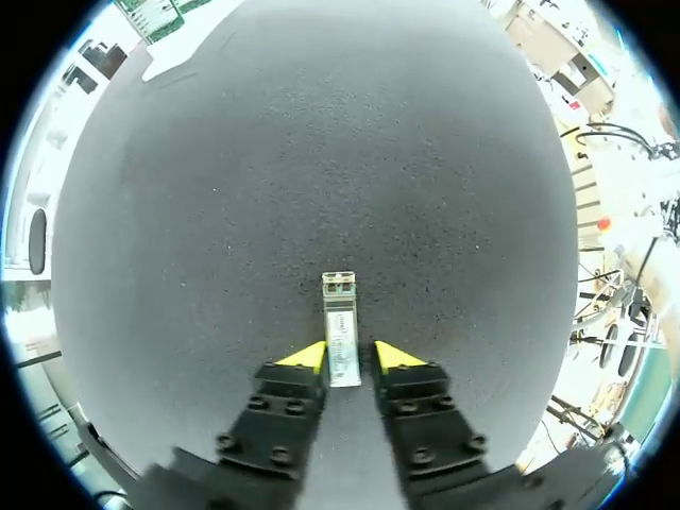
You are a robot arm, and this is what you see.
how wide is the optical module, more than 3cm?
No

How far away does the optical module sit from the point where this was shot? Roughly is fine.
Relative to the camera, the optical module sits at a depth of 10cm.

